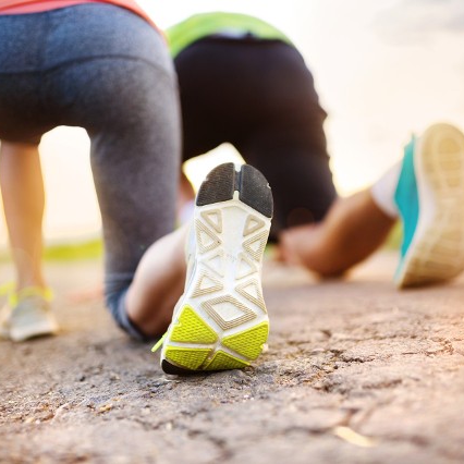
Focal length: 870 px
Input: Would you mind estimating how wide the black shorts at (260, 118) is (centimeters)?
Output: Best guess: 32.6 cm.
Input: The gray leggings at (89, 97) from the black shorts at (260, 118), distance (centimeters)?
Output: Around 66.8 cm.
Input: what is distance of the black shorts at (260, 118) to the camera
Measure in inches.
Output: The camera is 75.7 in from the black shorts at (260, 118).
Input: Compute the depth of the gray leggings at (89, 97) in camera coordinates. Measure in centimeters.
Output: The depth is 131.6 cm.
